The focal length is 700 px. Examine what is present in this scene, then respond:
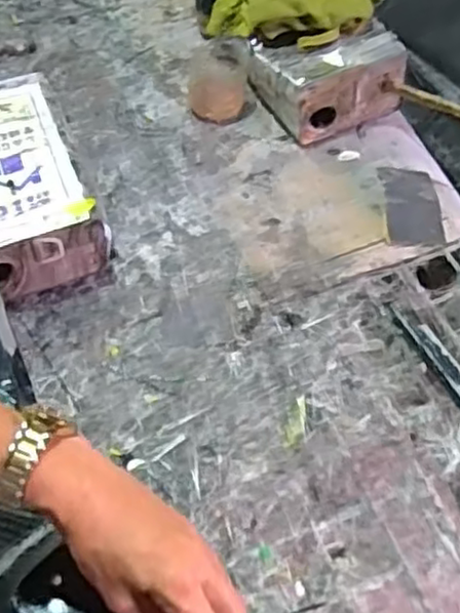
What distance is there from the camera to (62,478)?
17.64 inches

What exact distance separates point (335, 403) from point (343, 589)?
16.1 centimetres

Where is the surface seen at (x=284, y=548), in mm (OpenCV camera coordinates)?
(46, 200, 632)

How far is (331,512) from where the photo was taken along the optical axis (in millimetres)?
651

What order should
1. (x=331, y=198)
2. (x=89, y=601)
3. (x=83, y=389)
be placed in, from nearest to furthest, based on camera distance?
1. (x=89, y=601)
2. (x=83, y=389)
3. (x=331, y=198)

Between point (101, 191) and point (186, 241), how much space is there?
130 mm

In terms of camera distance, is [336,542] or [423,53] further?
[423,53]

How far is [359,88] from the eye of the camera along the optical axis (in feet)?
2.828

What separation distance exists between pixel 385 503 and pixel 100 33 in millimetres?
785

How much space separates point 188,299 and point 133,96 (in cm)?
35.9

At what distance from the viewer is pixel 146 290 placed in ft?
2.514

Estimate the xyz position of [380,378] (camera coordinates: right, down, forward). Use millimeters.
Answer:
(151, 69, 722)

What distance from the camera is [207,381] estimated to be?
2.339 ft

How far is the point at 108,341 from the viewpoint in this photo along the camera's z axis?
73.5cm

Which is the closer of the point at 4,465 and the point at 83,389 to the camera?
the point at 4,465

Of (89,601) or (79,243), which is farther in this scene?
(79,243)

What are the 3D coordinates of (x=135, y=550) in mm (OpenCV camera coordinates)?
(-57, 142, 444)

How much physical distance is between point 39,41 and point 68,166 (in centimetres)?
40.0

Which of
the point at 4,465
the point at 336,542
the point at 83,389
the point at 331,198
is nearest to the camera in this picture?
the point at 4,465

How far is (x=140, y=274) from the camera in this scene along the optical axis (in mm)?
777

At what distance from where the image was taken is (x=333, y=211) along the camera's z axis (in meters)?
0.836

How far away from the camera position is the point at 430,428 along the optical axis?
691mm

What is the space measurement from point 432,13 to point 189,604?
1702mm
